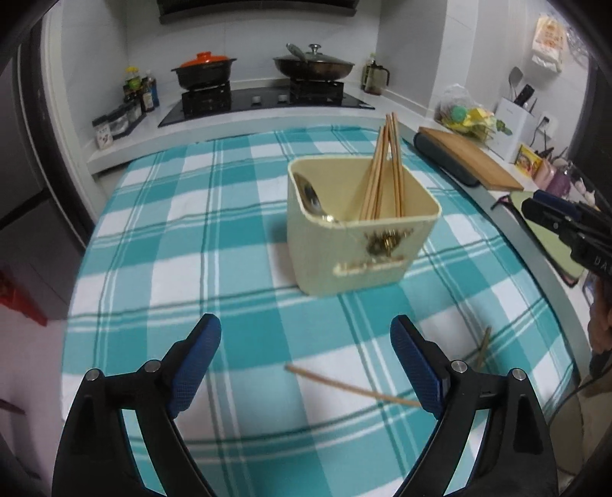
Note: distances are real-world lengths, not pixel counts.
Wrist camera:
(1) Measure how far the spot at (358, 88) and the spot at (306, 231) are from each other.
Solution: I'd say 48.3 inches.
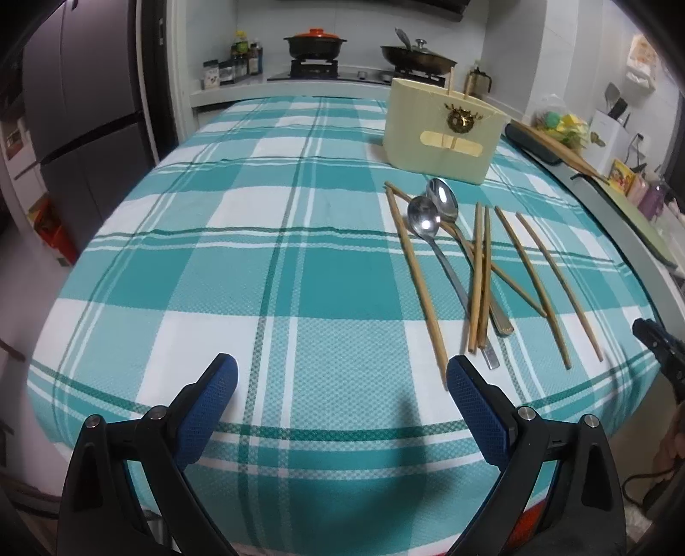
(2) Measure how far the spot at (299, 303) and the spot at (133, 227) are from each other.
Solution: I'd say 8.9 inches.
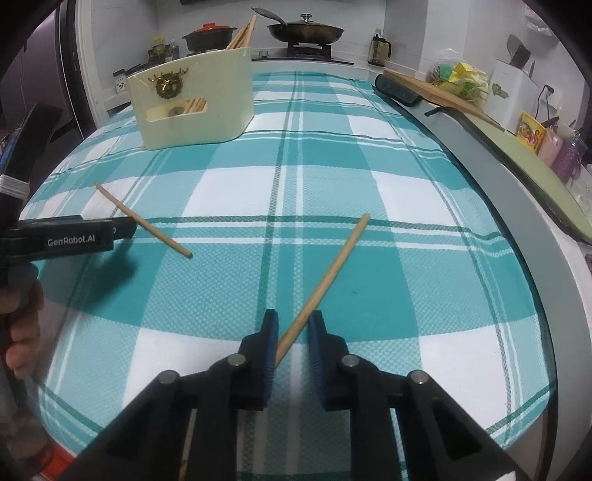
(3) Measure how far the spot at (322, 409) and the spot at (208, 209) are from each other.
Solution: I'd say 6.7 inches.
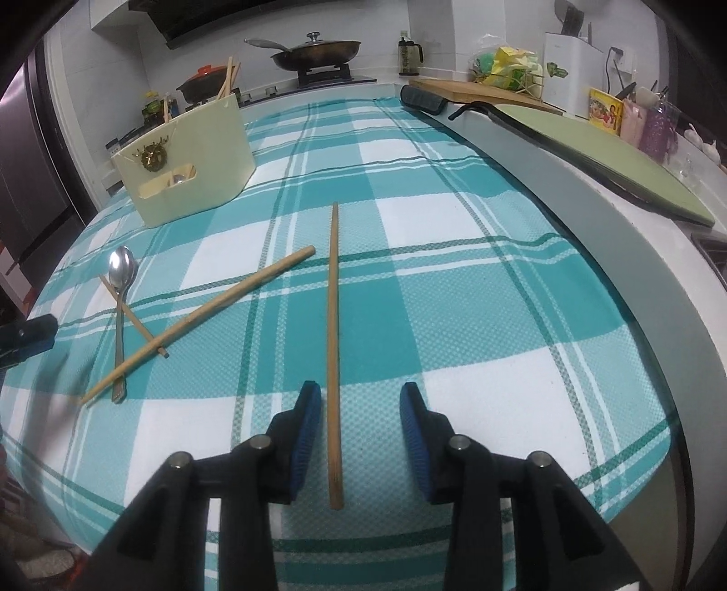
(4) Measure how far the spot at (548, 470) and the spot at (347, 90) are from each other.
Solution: I'd say 33.2 inches.
